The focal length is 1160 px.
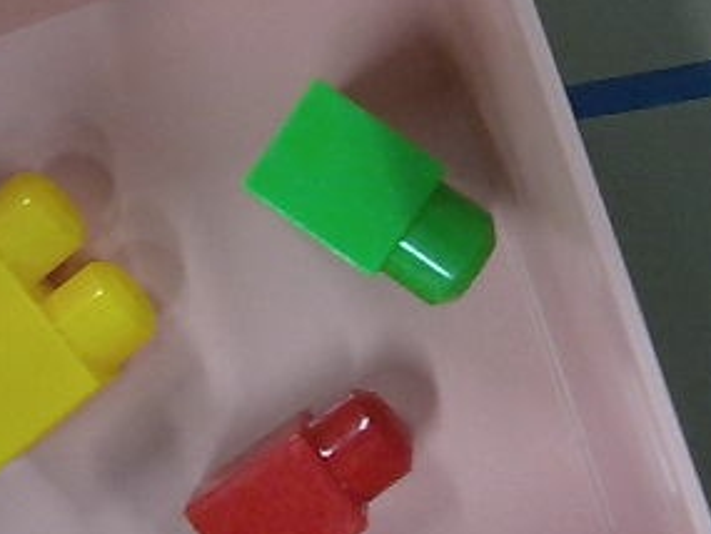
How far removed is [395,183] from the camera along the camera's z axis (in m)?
0.268

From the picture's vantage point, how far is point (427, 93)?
32.6 centimetres

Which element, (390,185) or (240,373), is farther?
(240,373)

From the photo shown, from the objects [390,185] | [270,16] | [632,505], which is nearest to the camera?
[390,185]

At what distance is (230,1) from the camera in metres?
0.326

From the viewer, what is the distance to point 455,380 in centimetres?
33.2

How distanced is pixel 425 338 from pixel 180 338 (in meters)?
0.070

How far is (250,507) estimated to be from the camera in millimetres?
303

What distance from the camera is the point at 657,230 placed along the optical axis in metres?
0.330

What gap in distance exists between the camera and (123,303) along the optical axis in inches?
12.09

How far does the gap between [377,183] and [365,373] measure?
82 millimetres

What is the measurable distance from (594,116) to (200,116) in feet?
0.366

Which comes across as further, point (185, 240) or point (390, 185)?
point (185, 240)

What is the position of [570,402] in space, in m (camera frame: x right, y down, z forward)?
(0.060, 0.038, 0.331)

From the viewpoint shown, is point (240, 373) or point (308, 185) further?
point (240, 373)

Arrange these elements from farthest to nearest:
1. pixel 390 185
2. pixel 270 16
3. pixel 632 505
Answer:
pixel 270 16 → pixel 632 505 → pixel 390 185

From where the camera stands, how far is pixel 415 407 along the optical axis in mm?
333

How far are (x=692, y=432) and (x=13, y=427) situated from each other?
185 mm

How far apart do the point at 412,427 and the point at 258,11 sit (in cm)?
12.6

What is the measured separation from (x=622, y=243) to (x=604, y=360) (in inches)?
2.87

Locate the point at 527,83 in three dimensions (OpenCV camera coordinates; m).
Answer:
(0.036, -0.038, 0.242)

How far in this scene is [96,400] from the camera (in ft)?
1.095

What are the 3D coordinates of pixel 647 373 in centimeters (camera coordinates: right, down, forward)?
(5.7, 2.0, 23.0)
